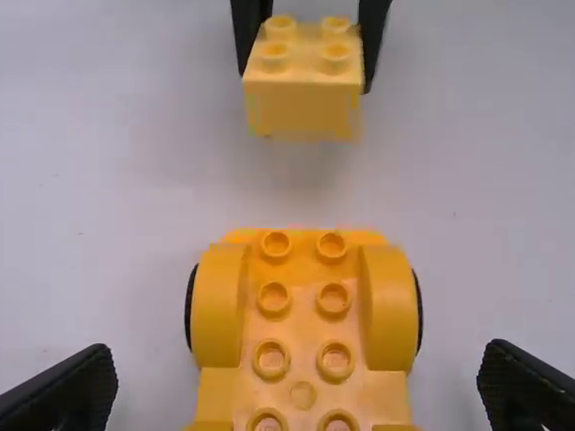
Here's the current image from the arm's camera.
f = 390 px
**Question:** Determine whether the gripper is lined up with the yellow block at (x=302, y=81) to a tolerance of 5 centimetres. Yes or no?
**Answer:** No.

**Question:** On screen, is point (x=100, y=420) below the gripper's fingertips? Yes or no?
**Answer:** Yes.

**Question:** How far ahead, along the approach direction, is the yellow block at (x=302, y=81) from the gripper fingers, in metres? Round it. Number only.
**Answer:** 0.03

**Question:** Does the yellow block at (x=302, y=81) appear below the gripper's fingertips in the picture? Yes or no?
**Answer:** No.

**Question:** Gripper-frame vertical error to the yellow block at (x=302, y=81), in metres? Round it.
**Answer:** 0.06 up

